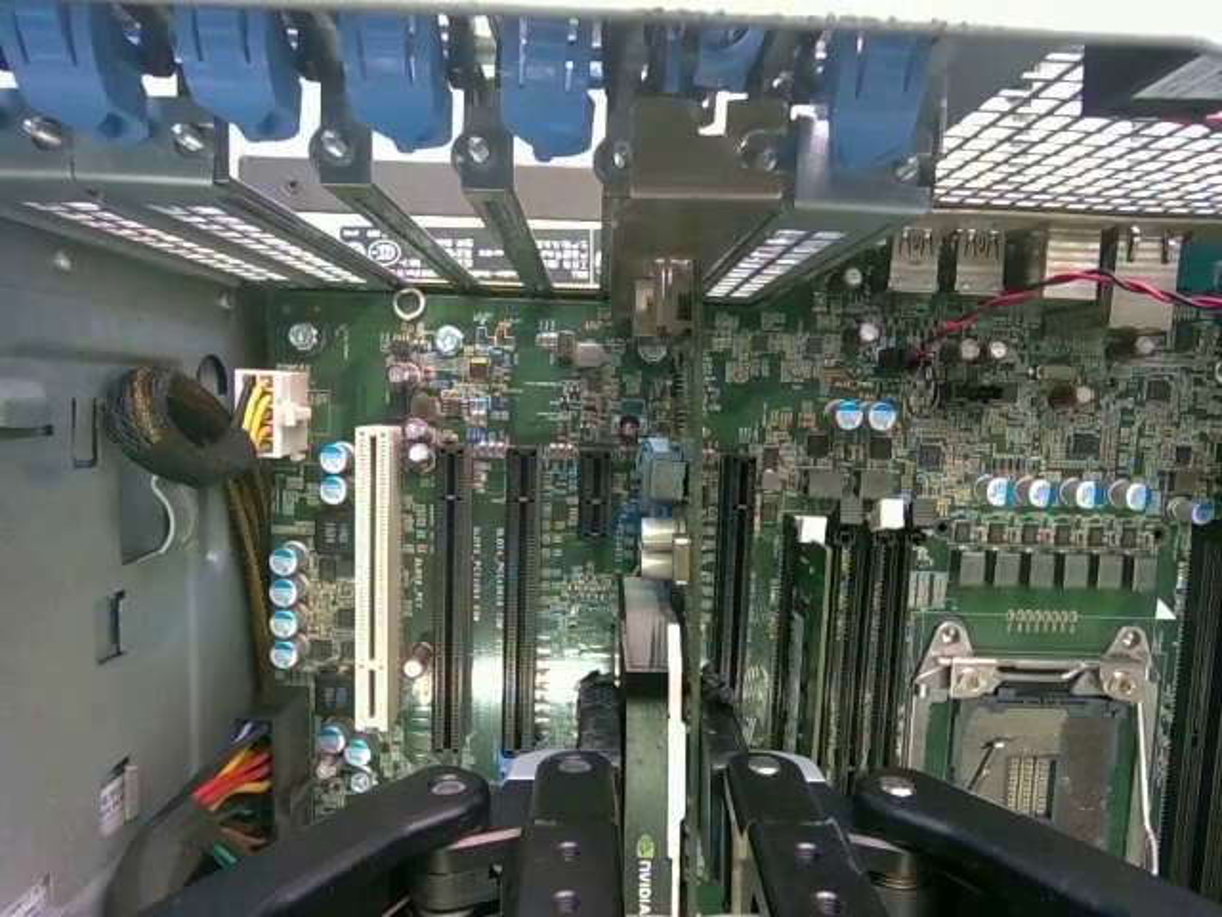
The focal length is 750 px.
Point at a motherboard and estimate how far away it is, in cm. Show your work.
Position in the image: (936, 577)
Opposite edges: (273, 519), (1186, 570)
Apparent size = √((1186 - 273)² + (570 - 519)²) = 914 px
True size ≈ 27.3 cm
Depth = focal length · true size / apparent size = 750 · 27.3 / 914 = 22.4 cm
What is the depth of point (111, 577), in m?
0.16
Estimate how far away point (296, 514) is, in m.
0.22
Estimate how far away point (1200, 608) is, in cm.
22.5
